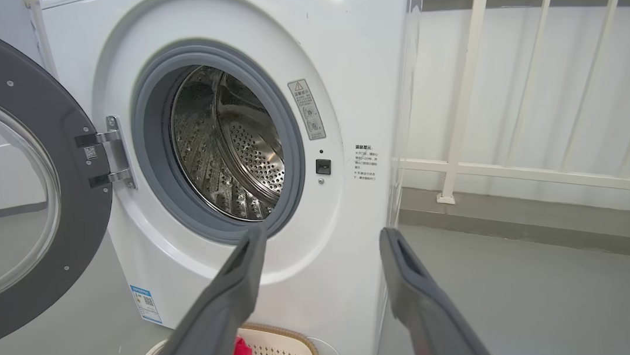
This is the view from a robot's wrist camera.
Tell me how far into the scene point 427,237 sits, measured from the camera. About 118.0cm
So how far away from us is point 73,226 in this picture? About 49.0cm
I want to know how far point 527,129 is from the camera. About 122.4cm
